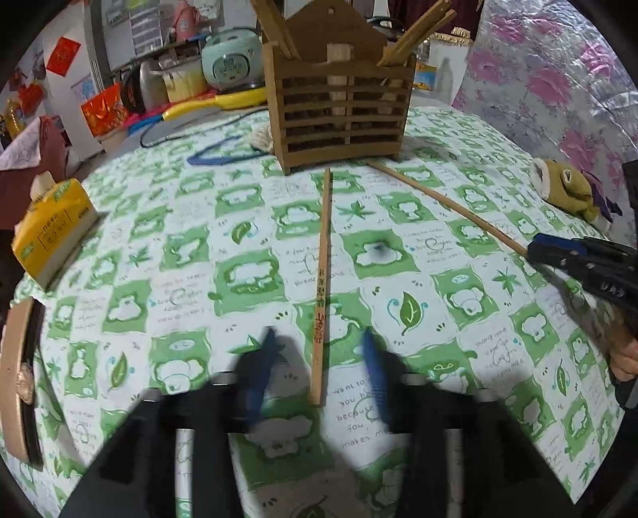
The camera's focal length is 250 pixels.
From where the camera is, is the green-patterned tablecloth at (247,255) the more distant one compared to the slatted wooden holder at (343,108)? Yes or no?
No
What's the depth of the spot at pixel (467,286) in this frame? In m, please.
About 0.153 m.
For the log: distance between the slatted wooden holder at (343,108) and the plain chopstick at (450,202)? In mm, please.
Somewhere around 139 mm.
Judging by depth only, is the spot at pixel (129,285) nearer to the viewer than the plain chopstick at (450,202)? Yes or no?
Yes
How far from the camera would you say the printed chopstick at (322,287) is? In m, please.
The printed chopstick at (322,287) sits about 0.150 m away.
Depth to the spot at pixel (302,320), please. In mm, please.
Looks like 137 mm.
